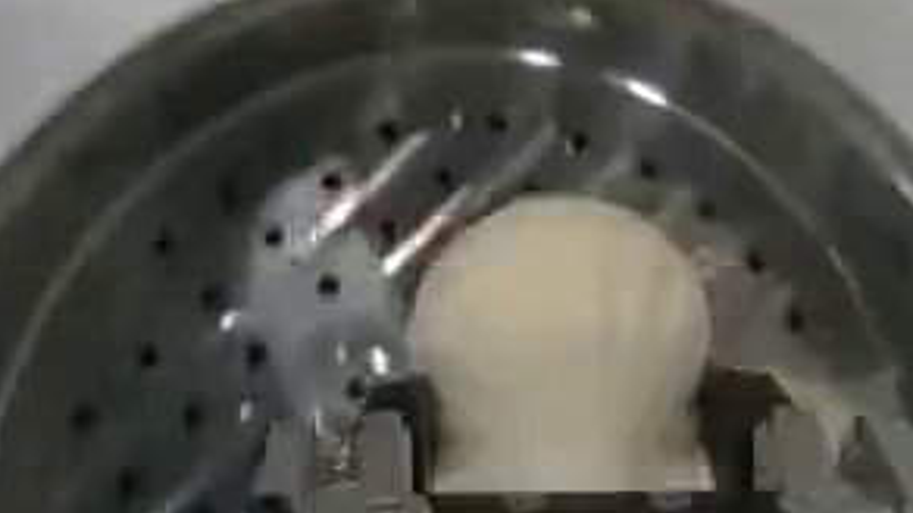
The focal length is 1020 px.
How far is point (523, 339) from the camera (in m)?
0.192
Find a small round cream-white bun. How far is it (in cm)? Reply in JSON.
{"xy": [564, 336], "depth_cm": 19.2}
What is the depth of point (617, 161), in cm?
33.7
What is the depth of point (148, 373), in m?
0.305
